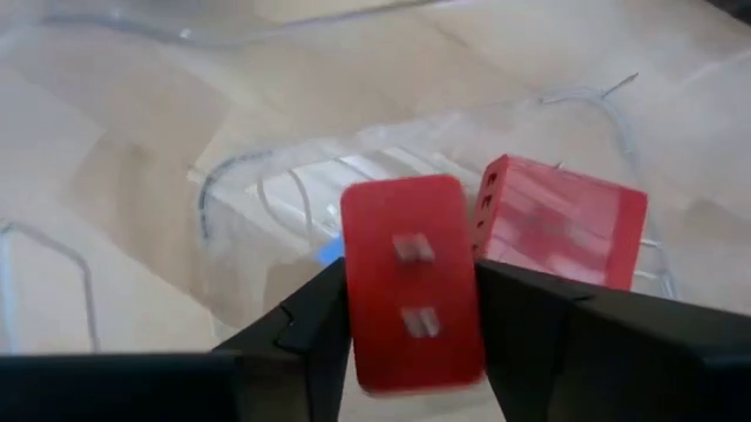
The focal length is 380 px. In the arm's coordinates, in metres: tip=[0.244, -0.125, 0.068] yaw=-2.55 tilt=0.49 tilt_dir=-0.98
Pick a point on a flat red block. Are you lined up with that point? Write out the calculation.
Flat red block: at (411, 281)
Where the gripper would land: (411, 274)
Gap right in the picture ≈ -0.003 m
Gap up in the picture ≈ -0.001 m
Picture right, in the arm's axes = (cos(yaw), sin(yaw)) = (cos(-2.55), sin(-2.55)) = (-0.830, -0.558)
Picture up, in the arm's axes = (-sin(yaw), cos(yaw)) = (0.558, -0.830)
Move = gap right · picture right + gap up · picture up = -0.003 · (-0.830, -0.558) + (-0.001) · (0.558, -0.830) = (0.002, 0.003) m
Goal = tip + move = (0.244, -0.125) + (0.002, 0.003) = (0.246, -0.122) m
Length of the move = √(0.002² + 0.003²) = 0.004 m
Lined up (within 0.02 m)? 0.004 < 0.02, so yes
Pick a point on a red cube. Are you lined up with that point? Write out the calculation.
Red cube: at (563, 223)
Where the gripper would land: (411, 274)
Gap right in the picture ≈ 0.056 m
Gap up in the picture ≈ 0.017 m
Picture right, in the arm's axes = (cos(yaw), sin(yaw)) = (cos(-2.55), sin(-2.55)) = (-0.830, -0.558)
Picture up, in the arm's axes = (-sin(yaw), cos(yaw)) = (0.558, -0.830)
Move = gap right · picture right + gap up · picture up = 0.056 · (-0.830, -0.558) + 0.017 · (0.558, -0.830) = (-0.037, -0.045) m
Goal = tip + move = (0.244, -0.125) + (-0.037, -0.045) = (0.207, -0.170) m
Length of the move = √((-0.037)² + (-0.045)²) = 0.058 m
Lined up (within 0.02 m)? 0.058 ≥ 0.02, so no
